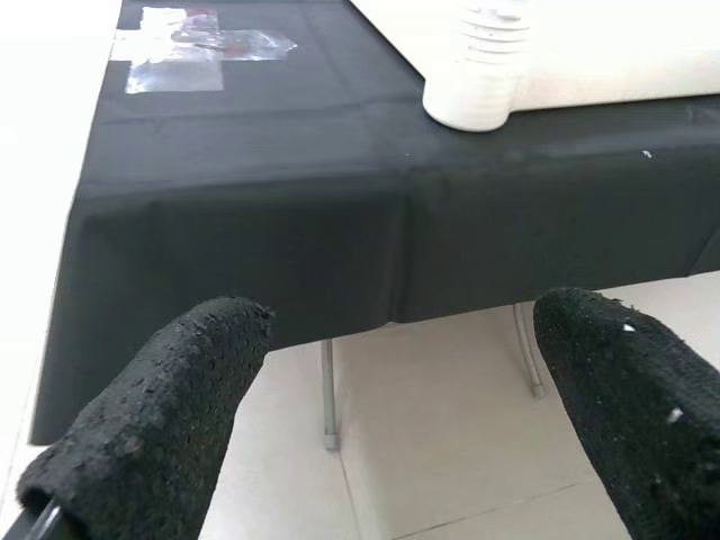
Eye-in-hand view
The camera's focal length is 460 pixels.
Along the viewing axis, the spot at <404, 471> lies beyond the spot at <190, 423> by 74.8 cm.
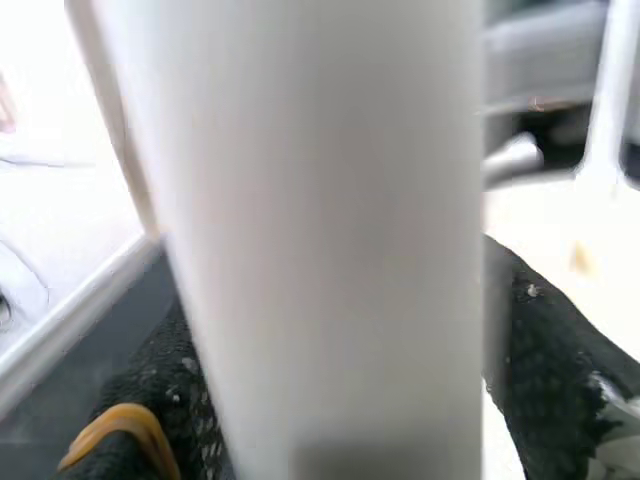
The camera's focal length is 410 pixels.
Along the viewing axis, the spot at <80, 345> lies beyond the spot at <255, 437> by 29.8 cm.
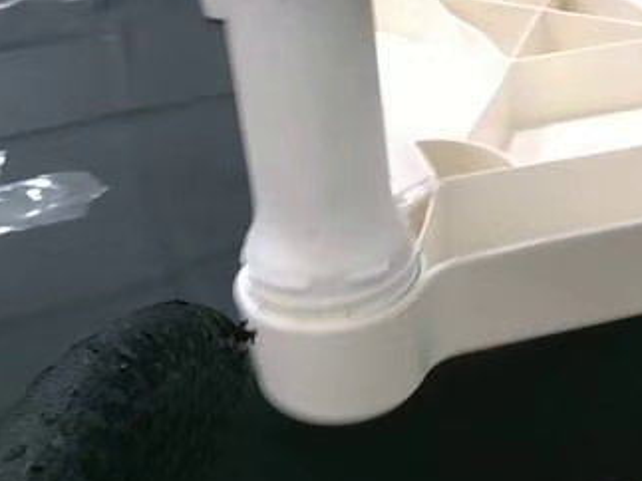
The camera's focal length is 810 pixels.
Along the viewing axis, the spot at <154, 132> lies beyond the spot at <412, 478> by 18.5 cm.
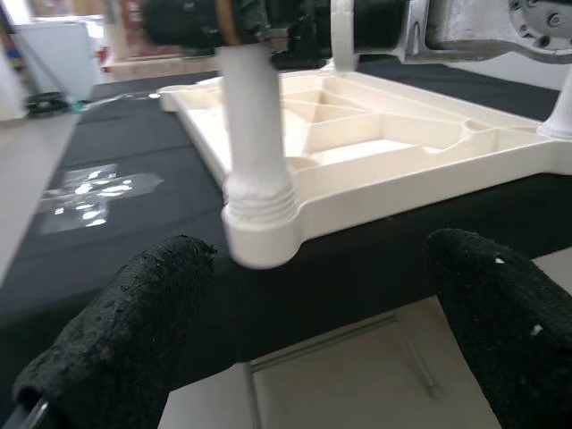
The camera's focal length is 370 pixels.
Along the viewing axis, the spot at <95, 248> lies beyond the spot at <443, 46> by 12.9 cm.
